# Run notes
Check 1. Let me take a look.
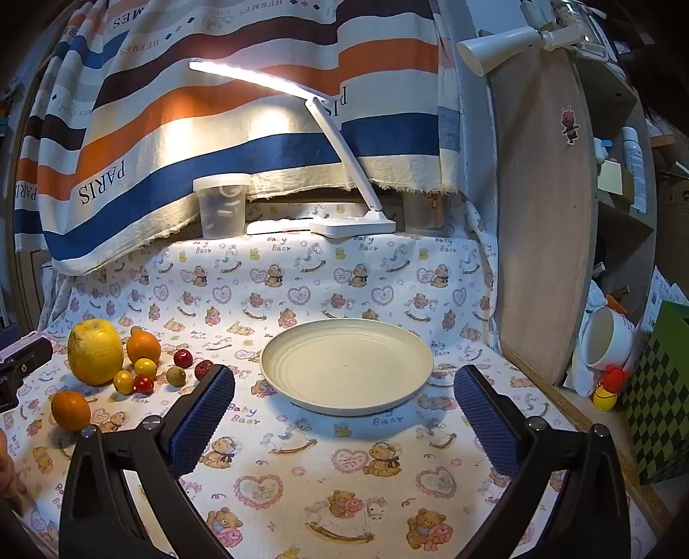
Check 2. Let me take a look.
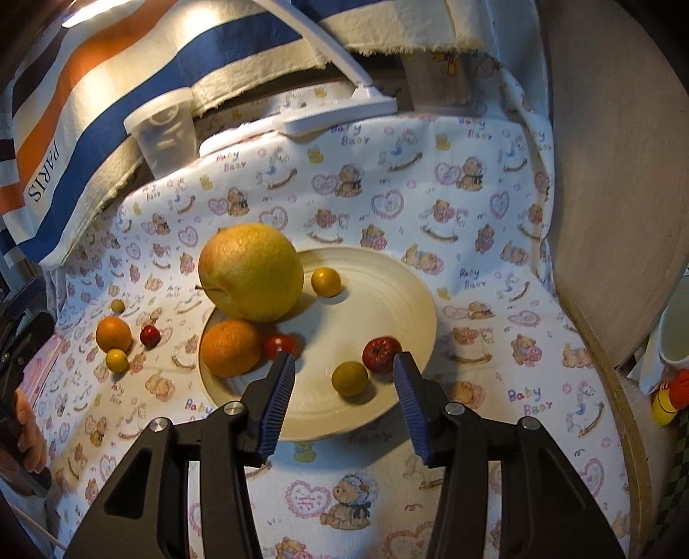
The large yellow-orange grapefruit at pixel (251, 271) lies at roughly 7 in from the camera.
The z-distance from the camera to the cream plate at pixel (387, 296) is 9 in.
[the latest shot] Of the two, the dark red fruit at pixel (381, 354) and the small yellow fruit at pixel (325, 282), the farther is the small yellow fruit.
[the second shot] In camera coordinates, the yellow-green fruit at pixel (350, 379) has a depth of 6 in.
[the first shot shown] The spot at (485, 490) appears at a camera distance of 5 in.
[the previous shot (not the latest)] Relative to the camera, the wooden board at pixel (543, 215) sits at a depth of 11 in.
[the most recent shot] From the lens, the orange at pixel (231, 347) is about 7 in away.
